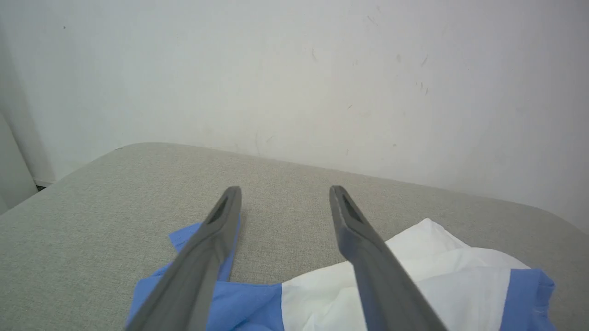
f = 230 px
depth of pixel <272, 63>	56.3 cm
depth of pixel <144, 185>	34.8 cm
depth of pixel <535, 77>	53.3 cm
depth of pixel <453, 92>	56.7 cm
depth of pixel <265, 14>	51.7 cm
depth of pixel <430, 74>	55.1 cm
